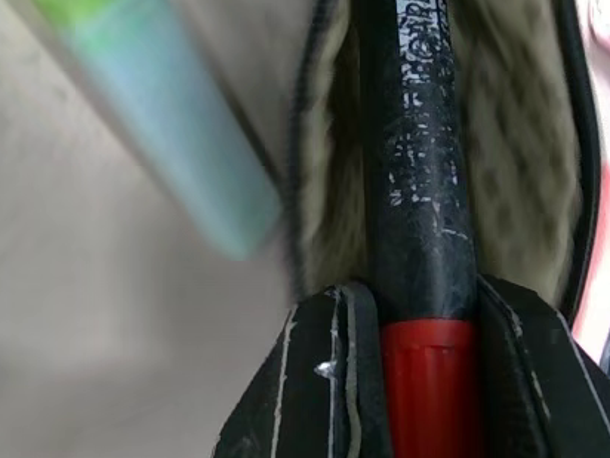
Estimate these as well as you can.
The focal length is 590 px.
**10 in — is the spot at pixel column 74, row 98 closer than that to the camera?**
Yes

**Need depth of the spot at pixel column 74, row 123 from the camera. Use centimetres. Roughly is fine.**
12 cm

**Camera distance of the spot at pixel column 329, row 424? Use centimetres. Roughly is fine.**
6 cm

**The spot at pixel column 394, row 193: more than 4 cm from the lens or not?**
Yes

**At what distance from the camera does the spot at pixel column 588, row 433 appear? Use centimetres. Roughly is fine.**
6 cm

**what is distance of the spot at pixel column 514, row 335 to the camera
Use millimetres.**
75 mm

